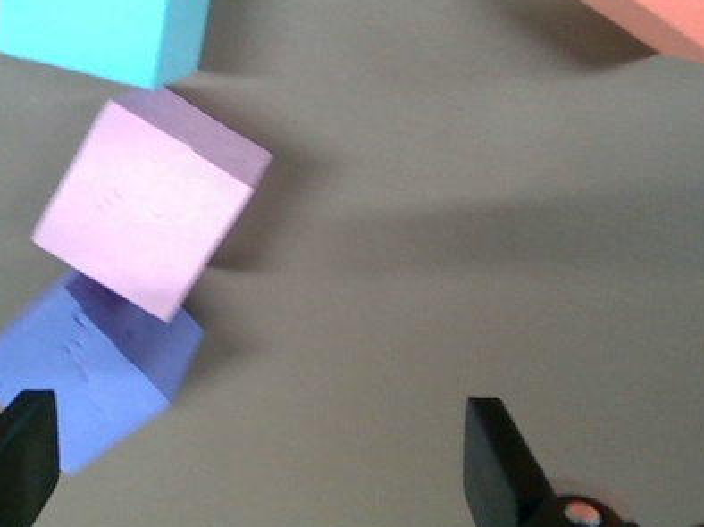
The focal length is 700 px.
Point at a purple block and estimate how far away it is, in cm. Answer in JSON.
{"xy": [86, 368], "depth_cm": 27.2}
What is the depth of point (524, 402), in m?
0.325
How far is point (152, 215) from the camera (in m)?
0.253
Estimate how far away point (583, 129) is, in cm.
29.2
